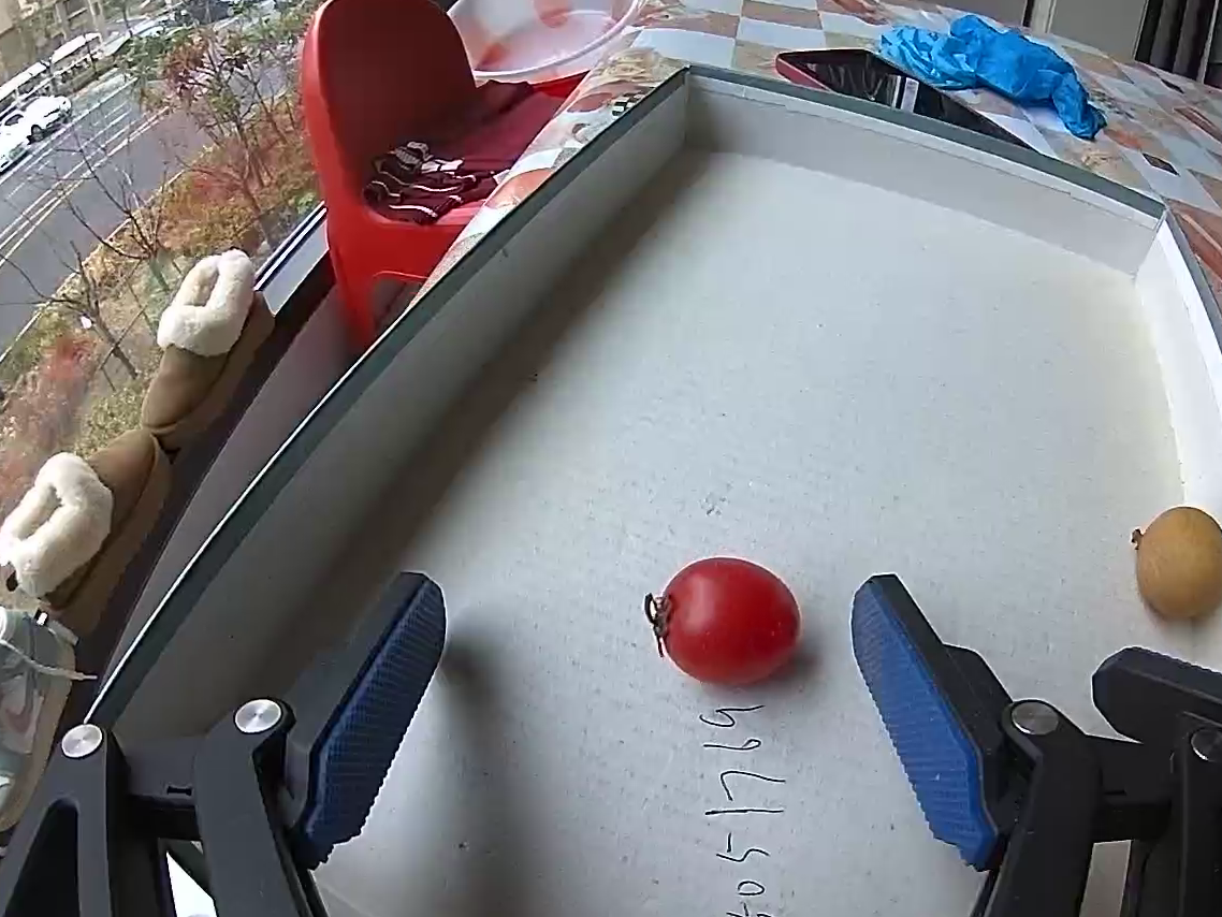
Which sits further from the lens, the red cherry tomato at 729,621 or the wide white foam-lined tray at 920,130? The wide white foam-lined tray
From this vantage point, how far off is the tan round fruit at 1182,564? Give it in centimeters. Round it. ~11 cm
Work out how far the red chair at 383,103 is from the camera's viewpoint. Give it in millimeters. ~761 mm
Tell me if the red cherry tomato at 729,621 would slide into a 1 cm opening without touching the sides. No
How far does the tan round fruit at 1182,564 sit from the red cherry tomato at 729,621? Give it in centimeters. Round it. ~11 cm
